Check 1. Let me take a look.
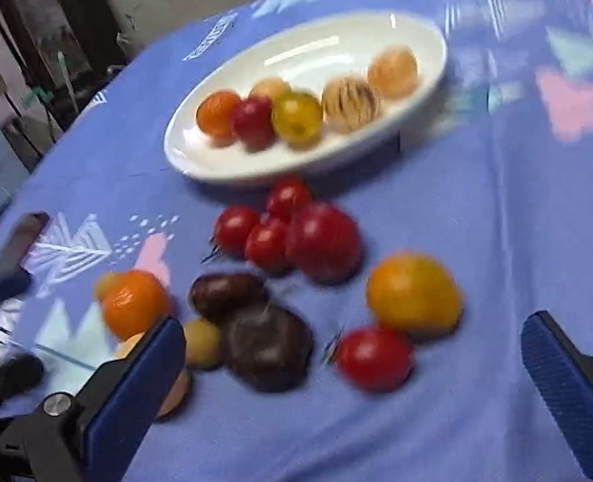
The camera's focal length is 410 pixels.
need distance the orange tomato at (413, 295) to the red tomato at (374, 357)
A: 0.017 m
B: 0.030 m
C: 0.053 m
B: 0.030 m
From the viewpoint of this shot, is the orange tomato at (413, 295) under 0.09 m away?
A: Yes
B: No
B: No
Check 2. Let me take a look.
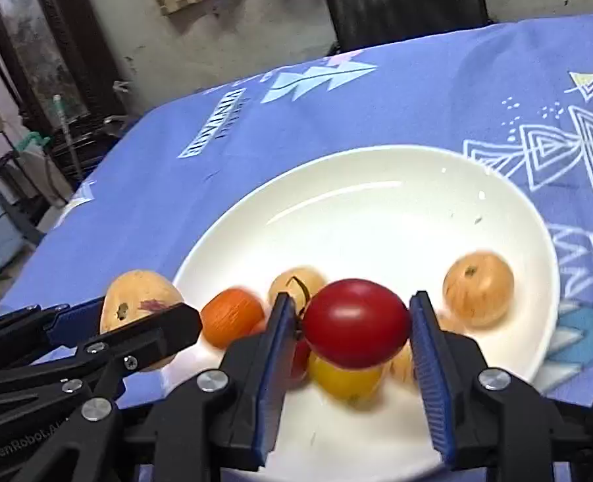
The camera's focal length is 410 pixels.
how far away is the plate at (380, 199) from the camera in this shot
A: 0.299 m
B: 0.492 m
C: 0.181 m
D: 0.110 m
A: 0.299 m
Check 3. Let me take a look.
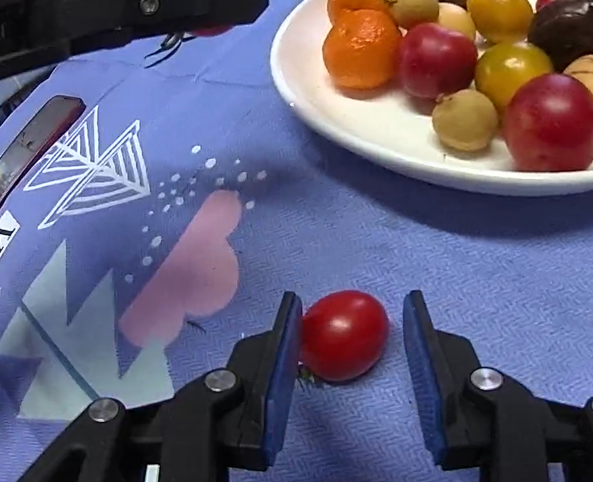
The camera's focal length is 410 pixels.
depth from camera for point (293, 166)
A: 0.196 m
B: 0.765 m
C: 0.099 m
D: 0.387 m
A: 0.196 m
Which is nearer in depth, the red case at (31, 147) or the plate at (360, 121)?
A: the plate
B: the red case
A: the plate
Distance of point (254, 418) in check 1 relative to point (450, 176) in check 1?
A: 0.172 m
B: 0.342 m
A: 0.172 m
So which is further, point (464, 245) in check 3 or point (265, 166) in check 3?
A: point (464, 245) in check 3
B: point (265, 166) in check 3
B: point (265, 166) in check 3
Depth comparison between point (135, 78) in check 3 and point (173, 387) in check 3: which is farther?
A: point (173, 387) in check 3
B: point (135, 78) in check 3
B: point (135, 78) in check 3
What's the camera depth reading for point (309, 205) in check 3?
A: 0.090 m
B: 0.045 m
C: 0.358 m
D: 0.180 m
D: 0.180 m
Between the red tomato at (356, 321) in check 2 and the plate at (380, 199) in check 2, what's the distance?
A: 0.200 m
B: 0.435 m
A: 0.200 m
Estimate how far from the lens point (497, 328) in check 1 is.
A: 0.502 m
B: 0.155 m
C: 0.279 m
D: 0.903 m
B: 0.155 m
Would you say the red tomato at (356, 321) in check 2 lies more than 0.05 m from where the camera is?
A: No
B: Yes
B: Yes
